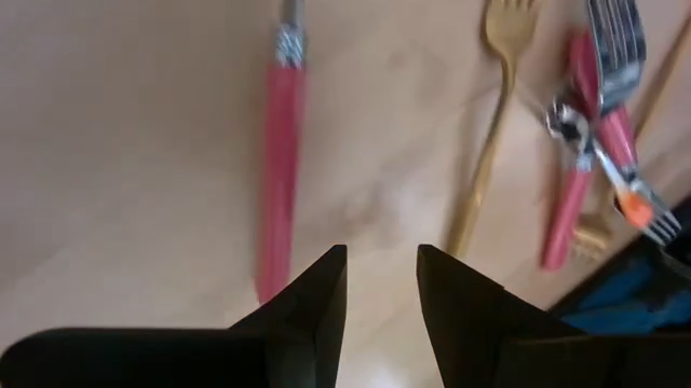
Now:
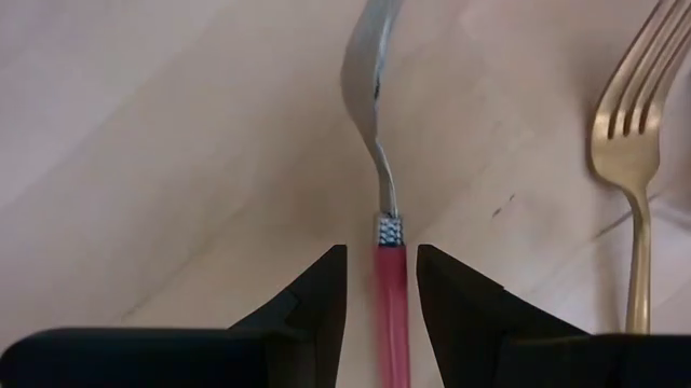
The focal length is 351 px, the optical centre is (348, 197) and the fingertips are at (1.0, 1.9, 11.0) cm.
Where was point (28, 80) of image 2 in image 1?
out of view
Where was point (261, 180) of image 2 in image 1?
out of view
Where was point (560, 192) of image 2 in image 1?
[453, 50]
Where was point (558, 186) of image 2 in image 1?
[453, 44]
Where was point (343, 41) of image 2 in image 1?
out of view
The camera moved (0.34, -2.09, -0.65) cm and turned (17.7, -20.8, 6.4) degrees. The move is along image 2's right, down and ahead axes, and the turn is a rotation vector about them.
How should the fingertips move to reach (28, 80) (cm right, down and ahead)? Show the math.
Match in image 1: out of view, so can't triangulate
Depth by eye ≈ 9.8 cm
Right of the camera ≈ -9.1 cm
Down from the camera ≈ -3.3 cm
From the fingertips = (right, down, depth) - fingertips = (-9.1, -3.3, 9.8) - (1.0, 1.9, 11.0) = (-10.1, -5.2, -1.2) cm
Is that point where the fingertips would close? no
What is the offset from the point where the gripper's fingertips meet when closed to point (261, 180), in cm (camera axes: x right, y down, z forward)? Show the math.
Match in image 1: out of view, so can't triangulate
Depth by eye ≈ 11.2 cm
Right of the camera = (x - centre x) × depth / focal length = (261 - 348) × 11.2 / 351 = -2.8 cm
Down from the camera = (y - centre y) × depth / focal length = (180 - 197) × 11.2 / 351 = -0.5 cm
From the fingertips = (right, down, depth) - fingertips = (-2.8, -0.5, 11.2) - (1.0, 1.9, 11.0) = (-3.8, -2.4, 0.2) cm
Is that point where the fingertips would close? no
